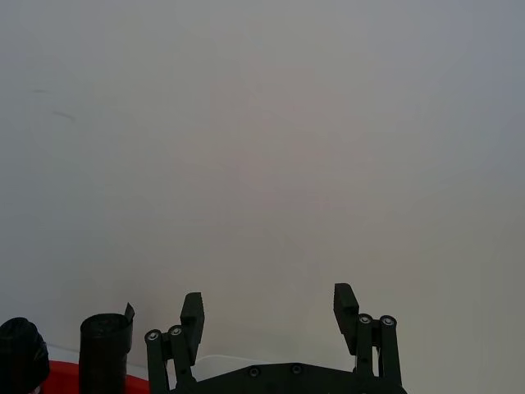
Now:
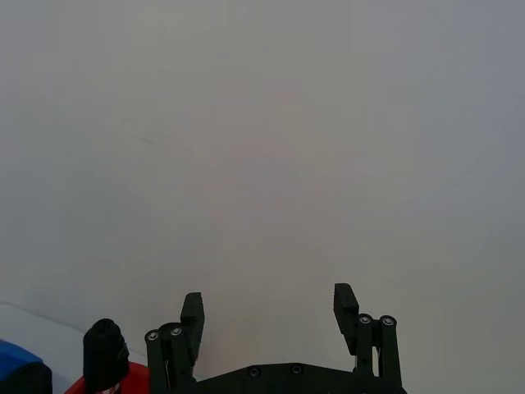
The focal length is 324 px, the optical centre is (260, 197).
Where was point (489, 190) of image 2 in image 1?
[418, 158]
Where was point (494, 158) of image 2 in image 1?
[422, 126]
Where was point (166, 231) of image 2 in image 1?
[91, 215]
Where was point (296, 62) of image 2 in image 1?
[224, 25]
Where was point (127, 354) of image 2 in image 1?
[46, 354]
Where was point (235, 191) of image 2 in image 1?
[166, 168]
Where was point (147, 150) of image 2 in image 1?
[62, 125]
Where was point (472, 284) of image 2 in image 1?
[404, 251]
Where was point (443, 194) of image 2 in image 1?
[376, 164]
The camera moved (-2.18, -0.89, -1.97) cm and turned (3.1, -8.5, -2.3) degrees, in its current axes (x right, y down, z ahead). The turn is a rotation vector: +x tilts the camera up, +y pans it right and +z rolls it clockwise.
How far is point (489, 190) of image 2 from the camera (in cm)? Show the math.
Match in image 1: (418, 158)
Lens distortion: small
With the camera's turn undone = (418, 158) rotated by (-3.1, 8.5, 2.3) degrees = (483, 181)
Disparity in y = 181 - 190 = -9 px, too small to triangulate
Depth by eye ≈ 34.5 cm
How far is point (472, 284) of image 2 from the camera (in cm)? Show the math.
Match in image 1: (404, 251)
Lens distortion: small
With the camera's turn undone = (404, 251) rotated by (-3.1, 8.5, 2.3) degrees = (465, 282)
Disparity in x = 465 - 472 = -7 px, too small to triangulate
Depth by eye ≈ 37.0 cm
